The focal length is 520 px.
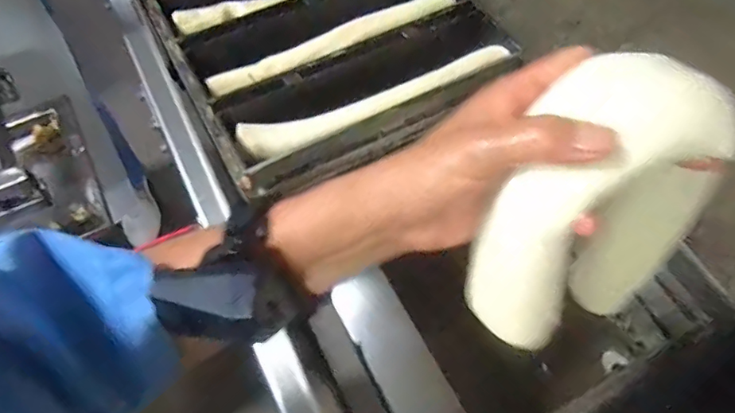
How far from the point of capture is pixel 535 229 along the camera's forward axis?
0.237 m

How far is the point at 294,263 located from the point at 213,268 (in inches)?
1.61

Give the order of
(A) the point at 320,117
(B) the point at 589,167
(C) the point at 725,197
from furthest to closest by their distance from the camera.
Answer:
1. (C) the point at 725,197
2. (A) the point at 320,117
3. (B) the point at 589,167

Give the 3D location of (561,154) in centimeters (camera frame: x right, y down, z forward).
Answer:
(7.7, -2.1, 20.9)

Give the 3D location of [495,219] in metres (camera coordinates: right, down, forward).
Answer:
(0.060, 0.006, 0.248)

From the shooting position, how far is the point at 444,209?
0.811 feet

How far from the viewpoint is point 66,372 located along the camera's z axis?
23.8cm

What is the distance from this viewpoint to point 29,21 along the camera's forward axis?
775 mm

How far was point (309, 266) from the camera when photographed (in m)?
0.273

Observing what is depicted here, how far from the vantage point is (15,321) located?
0.225 meters

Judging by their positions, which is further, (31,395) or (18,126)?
(18,126)

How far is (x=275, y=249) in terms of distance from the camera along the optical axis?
0.265 metres

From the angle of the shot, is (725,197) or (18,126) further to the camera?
(725,197)

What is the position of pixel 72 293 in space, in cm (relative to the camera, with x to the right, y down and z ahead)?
(-14.1, 4.1, 24.6)

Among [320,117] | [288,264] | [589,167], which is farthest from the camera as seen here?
[320,117]

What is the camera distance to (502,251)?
26.0cm

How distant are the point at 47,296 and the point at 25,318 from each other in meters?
0.013

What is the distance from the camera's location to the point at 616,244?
40.4cm

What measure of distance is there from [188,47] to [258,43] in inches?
3.93

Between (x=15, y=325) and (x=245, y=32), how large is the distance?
51.0cm

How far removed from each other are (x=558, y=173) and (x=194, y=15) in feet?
1.899

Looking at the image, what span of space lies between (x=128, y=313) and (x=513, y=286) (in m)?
0.194

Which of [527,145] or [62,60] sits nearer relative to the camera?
[527,145]
